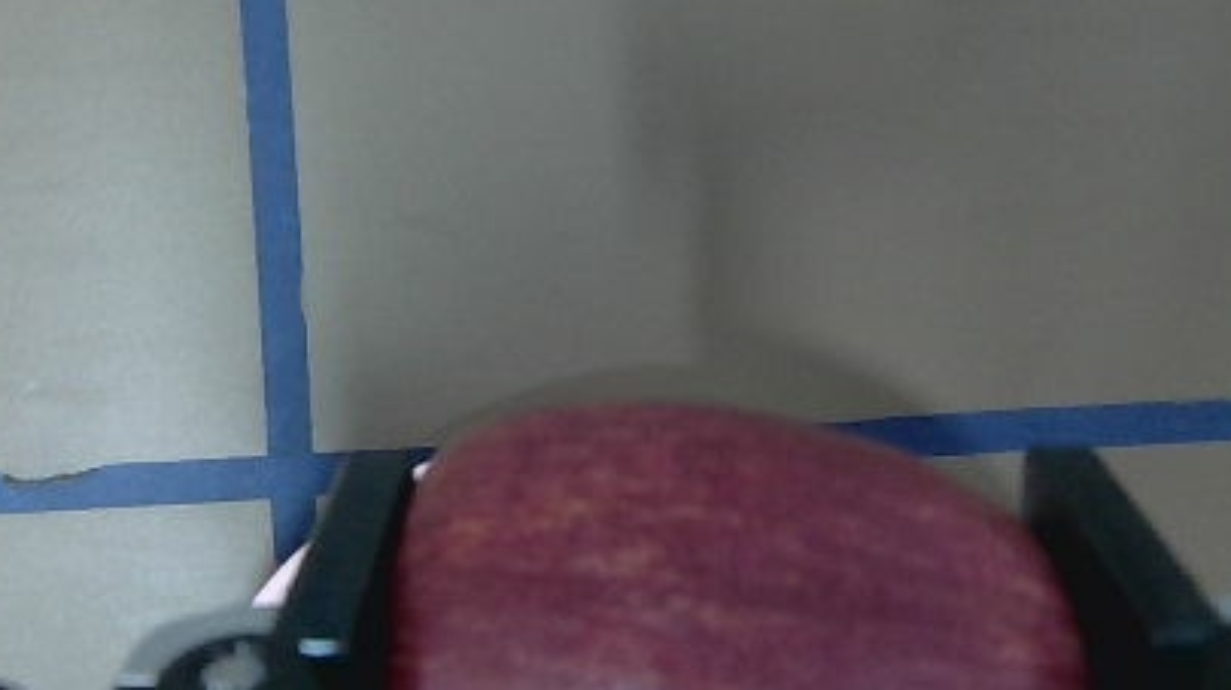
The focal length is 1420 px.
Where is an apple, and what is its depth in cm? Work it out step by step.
Location: (724, 655)
Endpoints: (393, 658), (1080, 658)
Apparent size = 1080 - 393 = 687 px
Real size ≈ 6.6 cm
Depth = focal length · real size / apparent size = 1420 · 6.6 / 687 = 13.6 cm
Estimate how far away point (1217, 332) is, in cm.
32.3
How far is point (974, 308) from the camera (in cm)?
31.9
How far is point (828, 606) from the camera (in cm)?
14.2
